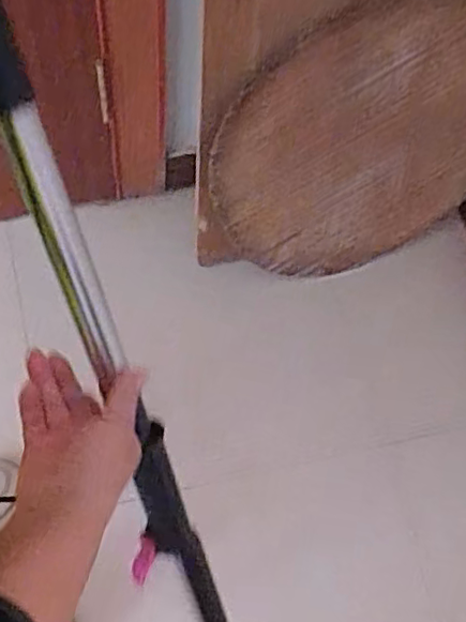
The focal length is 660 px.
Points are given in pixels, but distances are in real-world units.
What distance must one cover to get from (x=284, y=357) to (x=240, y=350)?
111 millimetres

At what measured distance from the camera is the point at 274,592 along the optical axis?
1541 millimetres

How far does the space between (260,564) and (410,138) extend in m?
1.010

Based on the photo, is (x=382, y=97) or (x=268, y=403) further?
(x=268, y=403)

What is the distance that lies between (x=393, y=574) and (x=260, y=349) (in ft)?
1.955

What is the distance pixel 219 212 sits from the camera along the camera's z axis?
1.210 m

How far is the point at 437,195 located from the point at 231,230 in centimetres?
38.7

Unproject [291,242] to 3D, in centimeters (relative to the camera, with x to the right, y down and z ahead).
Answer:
(10.8, -12.6, 128.5)

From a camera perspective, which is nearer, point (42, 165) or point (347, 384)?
point (42, 165)

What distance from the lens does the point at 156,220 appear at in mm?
1528

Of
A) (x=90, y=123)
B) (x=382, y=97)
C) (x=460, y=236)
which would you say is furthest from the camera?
(x=460, y=236)

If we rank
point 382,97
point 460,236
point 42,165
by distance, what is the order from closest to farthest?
point 42,165, point 382,97, point 460,236

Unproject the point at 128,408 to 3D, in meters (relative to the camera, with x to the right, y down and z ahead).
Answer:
(-0.072, 0.067, 0.440)

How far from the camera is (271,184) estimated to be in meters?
1.194

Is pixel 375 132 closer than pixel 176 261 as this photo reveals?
Yes

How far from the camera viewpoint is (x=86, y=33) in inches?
41.16

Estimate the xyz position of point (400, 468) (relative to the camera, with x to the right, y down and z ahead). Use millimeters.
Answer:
(367, 353, 1478)

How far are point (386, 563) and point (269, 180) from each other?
893 millimetres

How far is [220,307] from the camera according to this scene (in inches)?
64.54

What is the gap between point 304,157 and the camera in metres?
1.172

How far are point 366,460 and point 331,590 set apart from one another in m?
0.317

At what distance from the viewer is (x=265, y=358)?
163.4 centimetres

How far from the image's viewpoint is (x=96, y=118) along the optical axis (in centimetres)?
121.1
